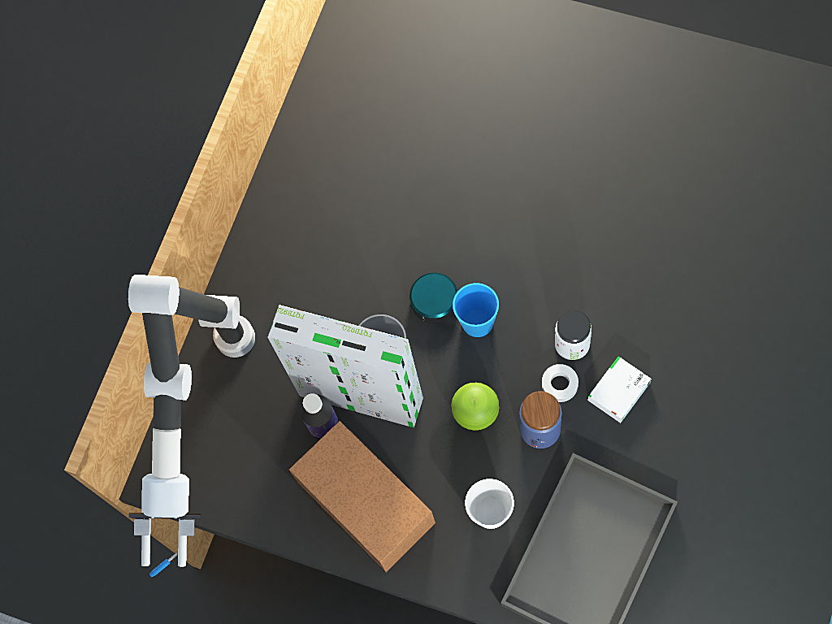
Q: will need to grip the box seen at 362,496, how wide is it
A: 0.12 m.
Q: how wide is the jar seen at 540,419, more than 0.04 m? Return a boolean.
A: True
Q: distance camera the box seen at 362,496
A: 2.33 m.
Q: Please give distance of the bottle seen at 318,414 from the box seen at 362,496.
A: 0.15 m.
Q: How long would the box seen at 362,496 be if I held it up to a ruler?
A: 0.23 m.
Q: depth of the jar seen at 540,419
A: 2.32 m.
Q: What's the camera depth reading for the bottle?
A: 2.36 m.
